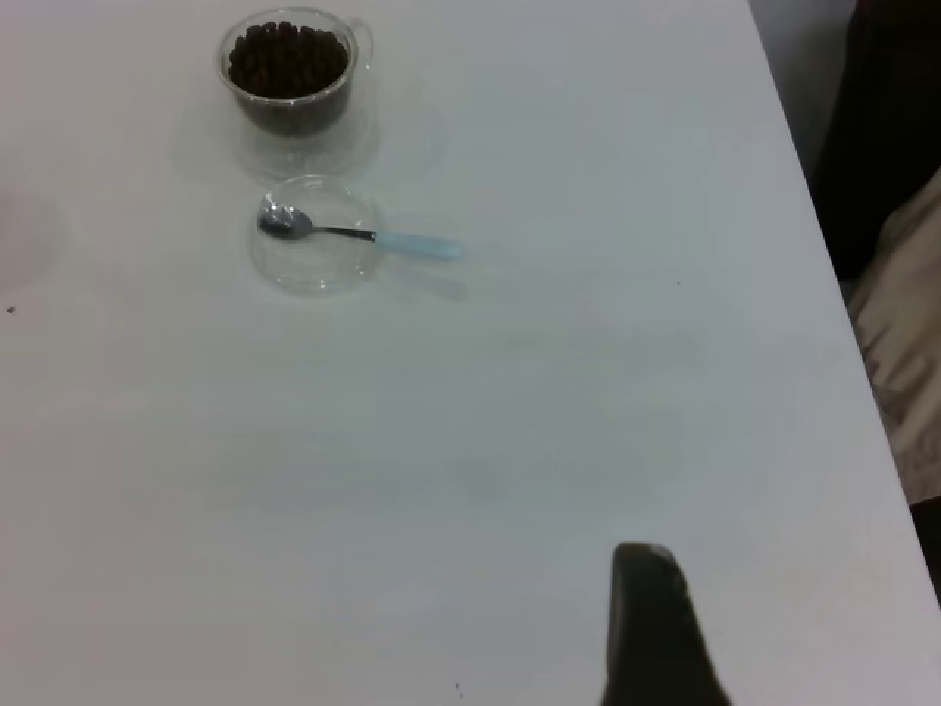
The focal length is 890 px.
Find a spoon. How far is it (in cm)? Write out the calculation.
Position in the image: (283, 221)
Endpoints: (258, 215), (452, 260)
Size in pixels = √((452 − 258)² + (260 − 215)²) = 199 px
Physical size ≈ 12.7 cm
Depth = focal length × physical size ÷ size in pixels = 890 × 12.7 ÷ 199 = 56.8 cm
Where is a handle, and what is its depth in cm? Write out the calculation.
Position in the image: (438, 249)
Endpoints: (375, 238), (460, 252)
Size in pixels = √((460 − 375)² + (252 − 238)²) = 86 px
Physical size ≈ 5.6 cm
Depth = focal length × physical size ÷ size in pixels = 890 × 5.6 ÷ 86 = 58.0 cm
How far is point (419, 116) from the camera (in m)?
0.630
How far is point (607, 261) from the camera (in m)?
0.571
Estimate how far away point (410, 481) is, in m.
0.492
